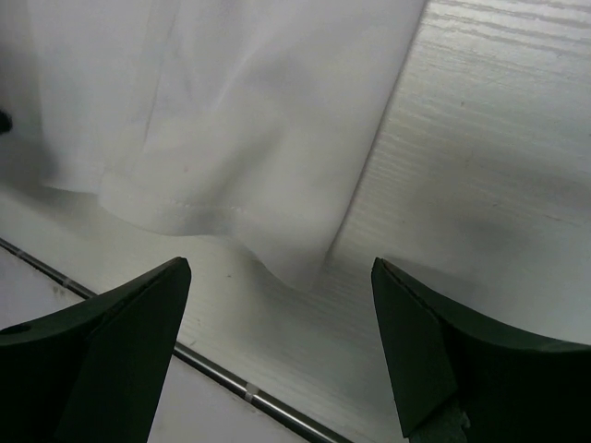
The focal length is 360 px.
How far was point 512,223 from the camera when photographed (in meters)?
0.13

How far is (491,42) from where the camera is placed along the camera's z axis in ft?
0.39

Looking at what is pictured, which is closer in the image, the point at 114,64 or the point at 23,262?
the point at 114,64

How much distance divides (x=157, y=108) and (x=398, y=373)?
163mm

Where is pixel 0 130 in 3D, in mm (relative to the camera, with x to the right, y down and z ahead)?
(-194, -63, 235)

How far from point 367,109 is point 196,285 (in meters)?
0.14

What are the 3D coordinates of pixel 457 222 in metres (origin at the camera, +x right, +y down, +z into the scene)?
(0.063, -0.002, 0.141)

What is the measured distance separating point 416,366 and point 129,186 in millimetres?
178

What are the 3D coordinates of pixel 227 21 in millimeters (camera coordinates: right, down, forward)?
(-29, -88, 153)

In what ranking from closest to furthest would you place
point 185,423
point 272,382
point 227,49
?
point 227,49
point 272,382
point 185,423

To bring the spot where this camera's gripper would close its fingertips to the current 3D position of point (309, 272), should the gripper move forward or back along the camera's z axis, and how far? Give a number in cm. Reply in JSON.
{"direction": "forward", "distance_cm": 2.7}

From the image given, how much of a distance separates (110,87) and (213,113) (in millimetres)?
67

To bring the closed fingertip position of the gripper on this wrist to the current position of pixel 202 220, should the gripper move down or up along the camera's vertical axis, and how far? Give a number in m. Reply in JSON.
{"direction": "up", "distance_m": 0.020}

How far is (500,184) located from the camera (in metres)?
0.13

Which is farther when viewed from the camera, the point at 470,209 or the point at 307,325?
the point at 307,325

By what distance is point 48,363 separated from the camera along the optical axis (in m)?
0.06

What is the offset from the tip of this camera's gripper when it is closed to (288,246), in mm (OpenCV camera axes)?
(3, -7, 27)

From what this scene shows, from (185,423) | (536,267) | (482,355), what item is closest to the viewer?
(482,355)

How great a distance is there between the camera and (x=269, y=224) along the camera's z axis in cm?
17.7

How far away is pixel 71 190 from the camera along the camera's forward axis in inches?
9.13

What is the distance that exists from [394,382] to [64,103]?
8.95 inches

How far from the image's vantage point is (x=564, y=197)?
0.12 m

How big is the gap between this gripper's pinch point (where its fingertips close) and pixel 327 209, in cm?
3.4

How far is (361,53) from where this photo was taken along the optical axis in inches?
5.33

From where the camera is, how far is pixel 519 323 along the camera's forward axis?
0.470 ft

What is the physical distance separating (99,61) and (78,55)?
0.049 ft
